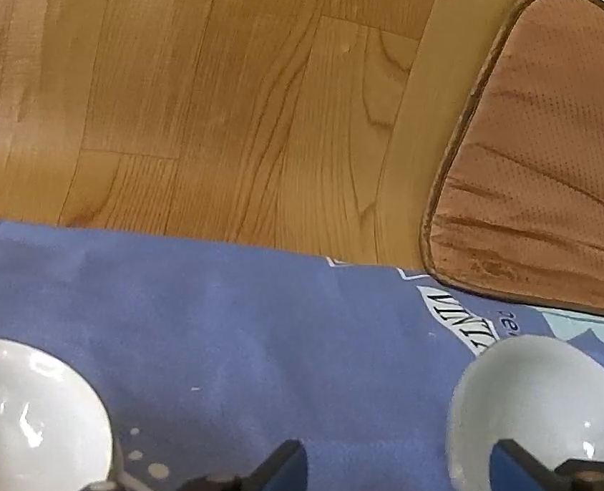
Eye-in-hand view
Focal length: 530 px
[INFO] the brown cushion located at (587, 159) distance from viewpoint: 18.3 in
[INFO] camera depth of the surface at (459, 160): 18.1 in
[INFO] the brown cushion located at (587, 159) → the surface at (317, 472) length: 16.8 in
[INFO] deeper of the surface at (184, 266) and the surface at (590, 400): the surface at (184, 266)
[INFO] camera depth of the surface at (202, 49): 16.2 in
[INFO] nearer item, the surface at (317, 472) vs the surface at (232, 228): the surface at (317, 472)
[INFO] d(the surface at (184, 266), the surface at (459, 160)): 10.2 in
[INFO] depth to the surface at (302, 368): 9.9 in
